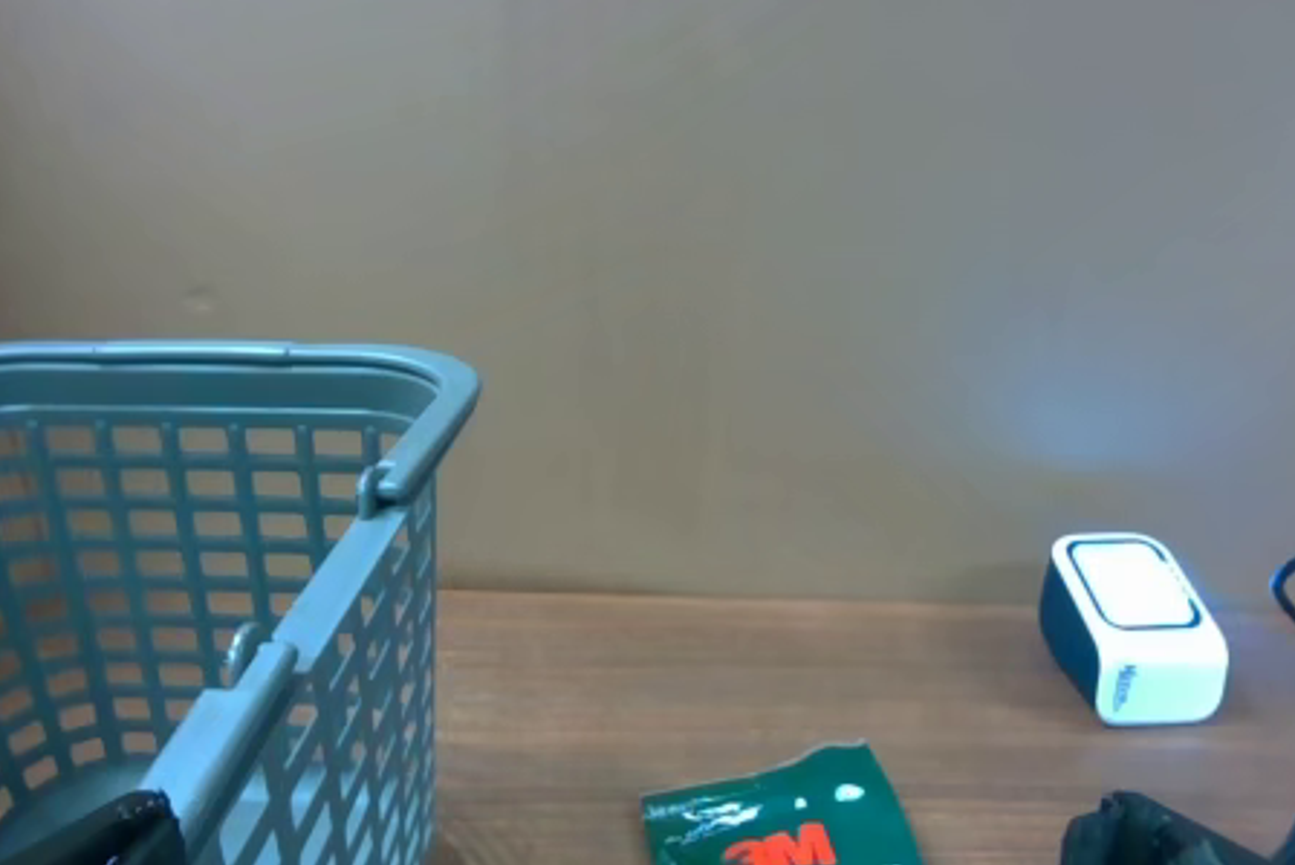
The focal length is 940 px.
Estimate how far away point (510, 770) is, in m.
0.59
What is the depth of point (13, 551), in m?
0.49
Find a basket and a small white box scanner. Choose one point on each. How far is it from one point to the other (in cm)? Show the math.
Basket: at (39, 525), depth: about 50.8 cm
Small white box scanner: at (1131, 626), depth: about 62.6 cm
Offset in the image plane: about 66.1 cm
Depth offset = 62.6 - 50.8 = 11.8 cm
Distance = sqrt(offset in the image plane^2 + depth offset^2) = sqrt(66.1^2 + 11.8^2) = 67.1 cm
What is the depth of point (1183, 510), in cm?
73.0
